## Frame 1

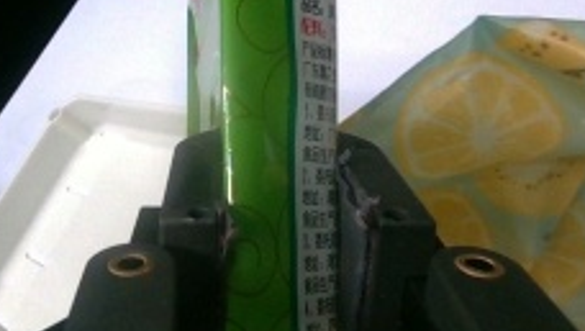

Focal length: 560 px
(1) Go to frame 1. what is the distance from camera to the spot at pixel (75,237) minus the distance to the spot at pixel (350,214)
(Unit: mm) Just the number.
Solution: 331
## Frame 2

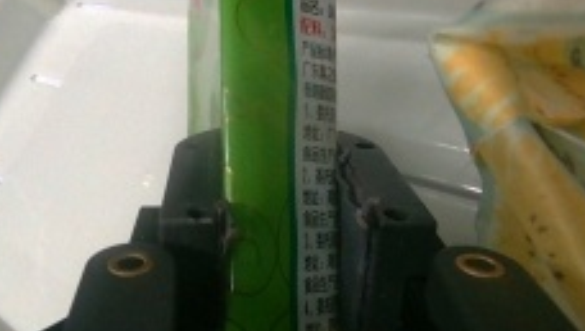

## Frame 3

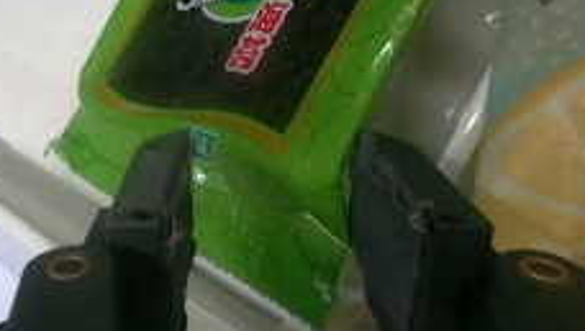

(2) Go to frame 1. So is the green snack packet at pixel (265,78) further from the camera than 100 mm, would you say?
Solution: no
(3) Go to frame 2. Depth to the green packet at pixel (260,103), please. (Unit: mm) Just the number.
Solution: 84
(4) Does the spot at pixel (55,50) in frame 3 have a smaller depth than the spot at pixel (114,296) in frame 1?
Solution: no
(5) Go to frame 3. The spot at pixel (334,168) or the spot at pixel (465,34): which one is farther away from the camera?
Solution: spot at pixel (465,34)
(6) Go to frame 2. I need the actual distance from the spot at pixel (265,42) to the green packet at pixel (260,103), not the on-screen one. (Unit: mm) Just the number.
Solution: 9
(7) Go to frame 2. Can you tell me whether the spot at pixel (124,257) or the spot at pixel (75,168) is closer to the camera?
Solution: spot at pixel (124,257)
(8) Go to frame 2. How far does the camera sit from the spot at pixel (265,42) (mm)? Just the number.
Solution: 85
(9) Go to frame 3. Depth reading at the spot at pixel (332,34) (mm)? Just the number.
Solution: 136
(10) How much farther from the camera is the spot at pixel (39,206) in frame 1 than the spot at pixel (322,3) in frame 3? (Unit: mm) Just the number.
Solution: 313
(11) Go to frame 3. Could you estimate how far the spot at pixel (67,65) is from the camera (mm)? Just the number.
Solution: 199
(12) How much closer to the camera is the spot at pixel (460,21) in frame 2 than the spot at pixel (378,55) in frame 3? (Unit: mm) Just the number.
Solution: 40
